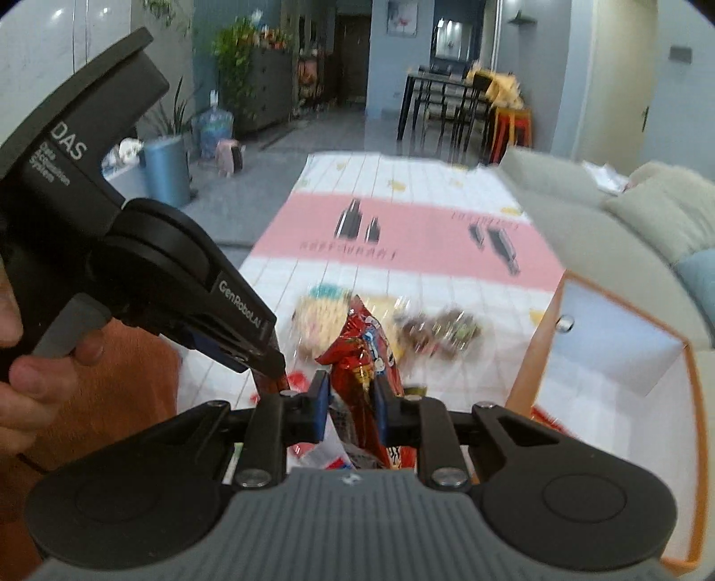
**the depth at point (627,289)?**
Around 516 mm

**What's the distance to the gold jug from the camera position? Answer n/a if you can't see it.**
n/a

**What is the depth value of point (288,221)?**
Around 630 mm

**Where in the image do you see the orange box, and how far from the camera (in millimetres)? Answer n/a if you can't see it.**
(603,358), 344 mm

